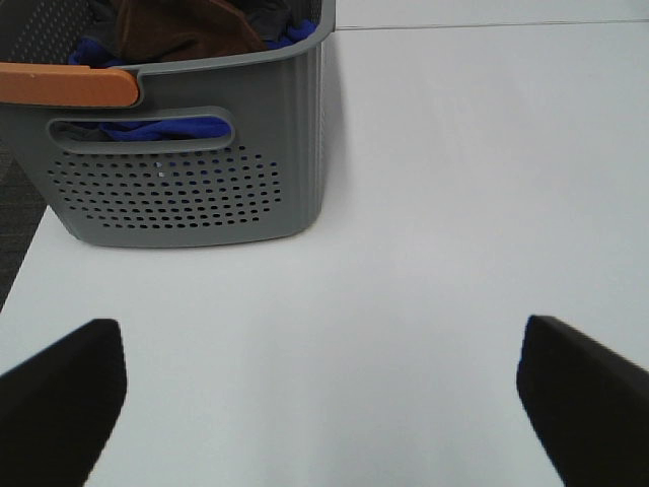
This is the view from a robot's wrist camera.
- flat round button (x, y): no flat round button in this image
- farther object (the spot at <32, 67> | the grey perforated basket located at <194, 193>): the grey perforated basket located at <194, 193>
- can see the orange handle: 1
